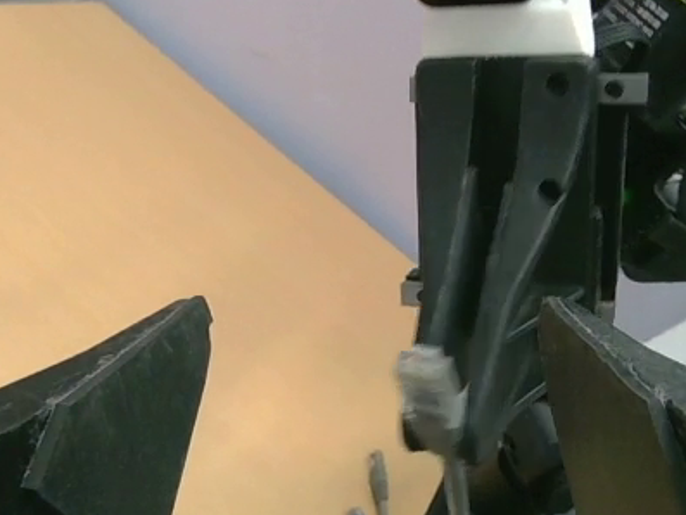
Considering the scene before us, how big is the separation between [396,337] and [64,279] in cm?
33.4

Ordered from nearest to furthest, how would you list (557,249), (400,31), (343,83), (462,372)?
1. (462,372)
2. (557,249)
3. (400,31)
4. (343,83)

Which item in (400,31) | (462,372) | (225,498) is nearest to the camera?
(462,372)

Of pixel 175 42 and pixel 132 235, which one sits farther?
pixel 175 42

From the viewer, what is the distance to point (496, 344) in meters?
0.18

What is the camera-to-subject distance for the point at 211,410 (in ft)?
1.78

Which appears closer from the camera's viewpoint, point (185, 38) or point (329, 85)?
point (329, 85)

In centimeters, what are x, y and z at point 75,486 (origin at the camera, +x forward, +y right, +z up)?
(9.2, -3.5, -3.0)

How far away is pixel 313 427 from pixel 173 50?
586mm

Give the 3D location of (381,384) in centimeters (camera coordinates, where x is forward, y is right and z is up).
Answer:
(66.5, 3.8, -12.4)

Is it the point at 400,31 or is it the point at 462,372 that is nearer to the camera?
the point at 462,372

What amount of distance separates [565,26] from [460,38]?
0.04m

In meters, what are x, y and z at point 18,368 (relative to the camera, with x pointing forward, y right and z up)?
(0.485, -0.223, -0.076)

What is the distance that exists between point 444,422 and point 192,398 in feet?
0.23

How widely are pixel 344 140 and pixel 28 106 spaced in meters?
0.36

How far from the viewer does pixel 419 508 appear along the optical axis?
57.8 centimetres

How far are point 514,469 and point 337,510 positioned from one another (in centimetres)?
14.2

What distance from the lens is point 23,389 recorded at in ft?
0.32

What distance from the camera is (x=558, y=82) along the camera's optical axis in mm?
204

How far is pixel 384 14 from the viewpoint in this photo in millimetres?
786

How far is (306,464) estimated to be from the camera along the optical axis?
1.809 feet

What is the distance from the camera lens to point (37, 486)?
83mm

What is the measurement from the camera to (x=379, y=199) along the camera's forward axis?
34.08 inches
